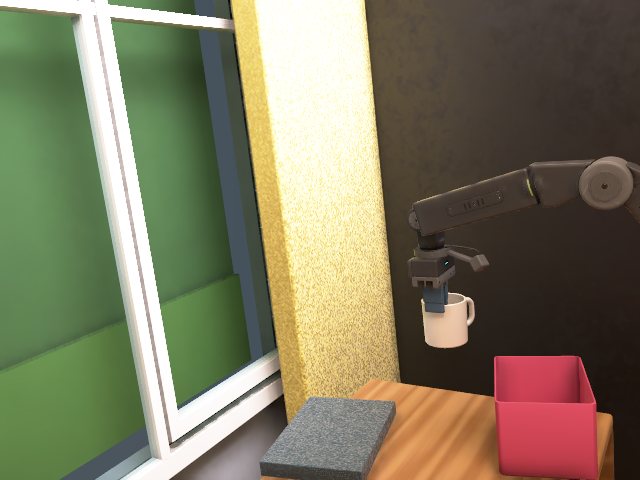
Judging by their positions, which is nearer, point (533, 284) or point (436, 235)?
point (436, 235)

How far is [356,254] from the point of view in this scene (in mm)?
1751

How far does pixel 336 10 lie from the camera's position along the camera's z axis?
1647mm

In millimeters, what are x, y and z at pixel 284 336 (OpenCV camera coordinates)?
(-90, 246, 1533)

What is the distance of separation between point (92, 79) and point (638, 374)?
1.512 m

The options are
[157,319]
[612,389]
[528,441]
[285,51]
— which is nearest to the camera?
[528,441]

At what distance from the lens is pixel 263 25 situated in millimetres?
1375

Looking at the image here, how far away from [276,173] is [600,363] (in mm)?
1023

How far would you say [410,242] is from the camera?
186.5cm

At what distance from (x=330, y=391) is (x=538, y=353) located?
613mm

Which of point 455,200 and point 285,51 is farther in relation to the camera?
point 285,51

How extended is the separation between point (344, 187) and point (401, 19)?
51.2cm

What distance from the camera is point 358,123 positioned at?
1756mm

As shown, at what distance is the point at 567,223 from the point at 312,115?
0.737 metres

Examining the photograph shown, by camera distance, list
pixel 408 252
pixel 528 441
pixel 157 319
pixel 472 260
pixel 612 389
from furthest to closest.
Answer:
pixel 408 252 > pixel 612 389 > pixel 157 319 > pixel 472 260 > pixel 528 441

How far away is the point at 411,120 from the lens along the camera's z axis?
1.775 m

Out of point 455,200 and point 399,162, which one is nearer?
point 455,200

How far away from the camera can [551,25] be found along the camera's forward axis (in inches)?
59.92

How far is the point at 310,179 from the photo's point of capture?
1.543 m

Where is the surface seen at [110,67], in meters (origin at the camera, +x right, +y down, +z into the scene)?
(-0.414, -0.341, 1.191)

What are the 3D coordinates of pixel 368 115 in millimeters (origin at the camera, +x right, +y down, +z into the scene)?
(146, -374, 1808)

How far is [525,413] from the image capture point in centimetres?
101.2

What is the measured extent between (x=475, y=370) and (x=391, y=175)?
651 mm
